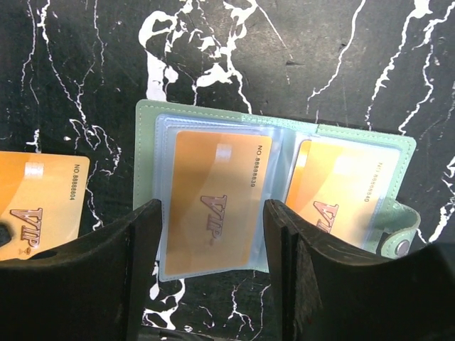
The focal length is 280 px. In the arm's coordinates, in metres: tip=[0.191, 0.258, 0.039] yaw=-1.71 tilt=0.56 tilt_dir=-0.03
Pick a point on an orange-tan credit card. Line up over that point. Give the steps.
Orange-tan credit card: pixel (220, 167)
Spot straight below the gripper: (215, 193)
Offset right in the picture ≈ 0.003 m
Offset up in the picture ≈ 0.017 m
Picture right, in the arm's axes = (cos(yaw), sin(yaw)) = (cos(-1.71), sin(-1.71)) = (-0.139, -0.990)
Picture up, in the arm's axes = (-sin(yaw), cos(yaw)) = (0.990, -0.139)
Move = offset right · picture right + offset up · picture up = 0.003 · (-0.139, -0.990) + 0.017 · (0.990, -0.139) = (0.016, -0.005) m
Goal = tip + move = (0.191, 0.258) + (0.016, -0.005) = (0.207, 0.253) m
Distance to move = √(0.016² + (-0.005)²) = 0.017 m
Lined up before the move (within 0.02 m)? 0.017 < 0.02, so yes
